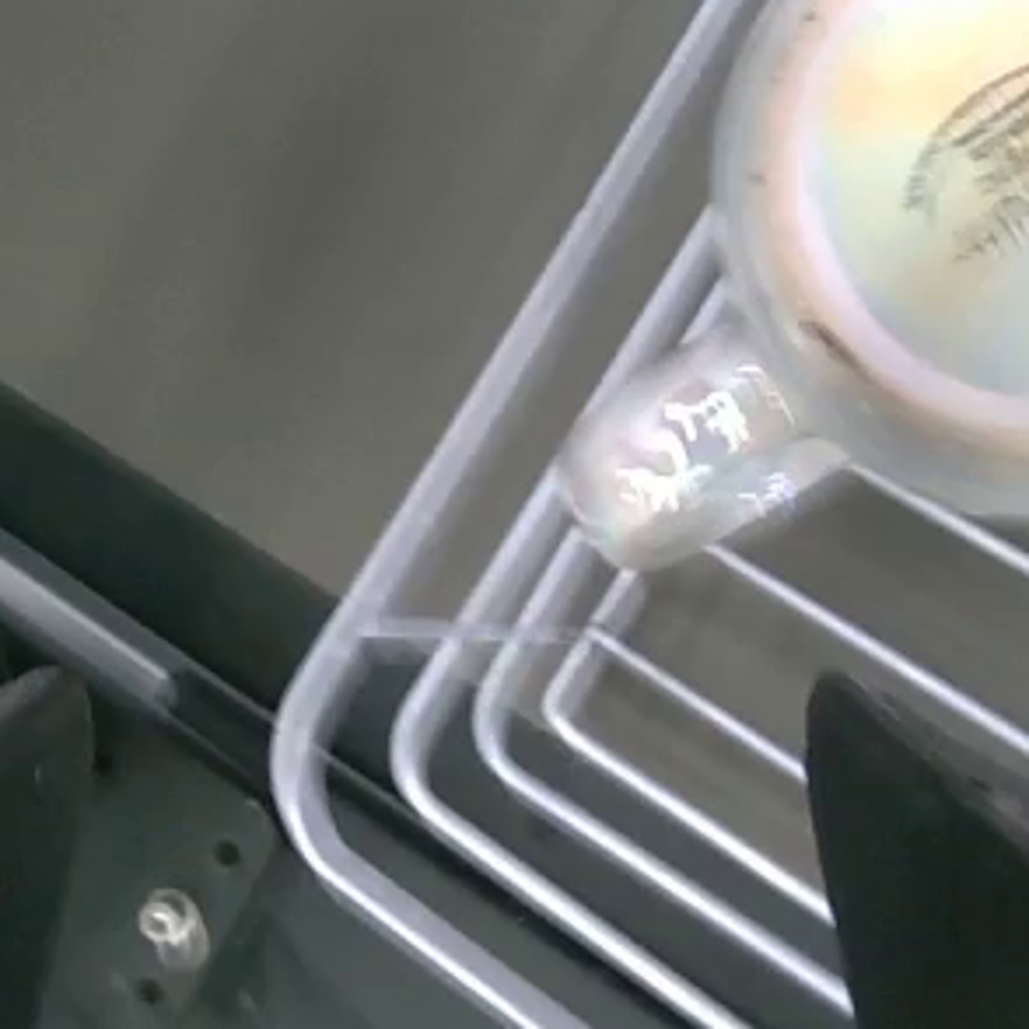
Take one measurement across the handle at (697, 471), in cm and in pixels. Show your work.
Actual size ~ 2.9 cm
Endpoints: (630, 383), (742, 530)
Apparent size = sqrt((742 - 630)**2 + (530 - 383)**2) = 185 px
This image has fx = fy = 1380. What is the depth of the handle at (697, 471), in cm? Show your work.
Distance = focal length * actual size / apparent size = 1380 * 2.9 / 185 = 21.6 cm
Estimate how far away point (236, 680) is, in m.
0.339
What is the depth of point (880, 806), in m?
0.123
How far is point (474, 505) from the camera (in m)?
0.322
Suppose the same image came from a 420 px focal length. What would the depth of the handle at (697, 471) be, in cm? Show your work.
Distance = focal length * actual size / apparent size = 420 * 2.9 / 185 = 6.6 cm
